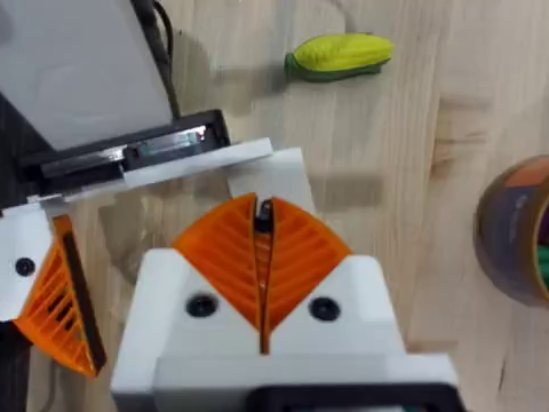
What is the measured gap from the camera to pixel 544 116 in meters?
0.393

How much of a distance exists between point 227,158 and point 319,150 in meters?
0.204

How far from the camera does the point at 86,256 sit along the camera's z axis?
1.281 feet

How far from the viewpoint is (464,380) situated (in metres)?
0.406

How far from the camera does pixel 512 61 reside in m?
0.390

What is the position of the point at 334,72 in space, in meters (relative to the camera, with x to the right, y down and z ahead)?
(0.051, -0.115, 0.363)

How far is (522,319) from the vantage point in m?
0.405

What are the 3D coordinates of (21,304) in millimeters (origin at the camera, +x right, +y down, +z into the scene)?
(-132, 52, 211)

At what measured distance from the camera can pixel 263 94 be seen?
15.15 inches

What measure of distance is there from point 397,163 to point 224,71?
180 millimetres

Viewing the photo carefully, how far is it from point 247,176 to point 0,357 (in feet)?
0.830

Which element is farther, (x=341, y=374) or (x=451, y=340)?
(x=451, y=340)

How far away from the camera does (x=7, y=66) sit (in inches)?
5.65

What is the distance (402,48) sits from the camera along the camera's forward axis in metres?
0.386

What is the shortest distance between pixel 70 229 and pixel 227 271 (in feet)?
0.419

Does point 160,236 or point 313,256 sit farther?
point 160,236

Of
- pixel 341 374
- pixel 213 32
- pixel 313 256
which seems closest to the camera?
pixel 341 374

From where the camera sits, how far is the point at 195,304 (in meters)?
0.135

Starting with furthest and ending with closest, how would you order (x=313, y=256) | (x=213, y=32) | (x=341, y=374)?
(x=213, y=32) > (x=313, y=256) > (x=341, y=374)

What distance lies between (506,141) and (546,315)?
0.546 ft

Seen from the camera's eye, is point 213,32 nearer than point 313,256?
No

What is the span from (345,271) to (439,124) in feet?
0.941

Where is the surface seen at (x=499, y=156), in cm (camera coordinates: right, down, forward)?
(20.5, -4.6, 39.4)
